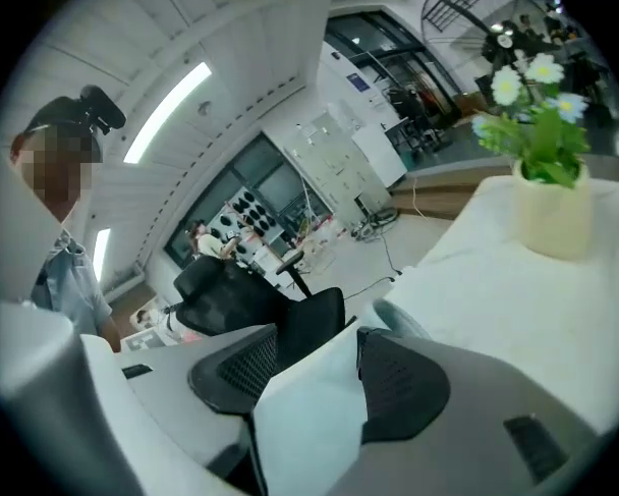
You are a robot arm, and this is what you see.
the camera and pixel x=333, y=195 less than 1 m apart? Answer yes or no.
No.
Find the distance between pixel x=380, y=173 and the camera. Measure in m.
2.20
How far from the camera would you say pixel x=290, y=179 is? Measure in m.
2.90
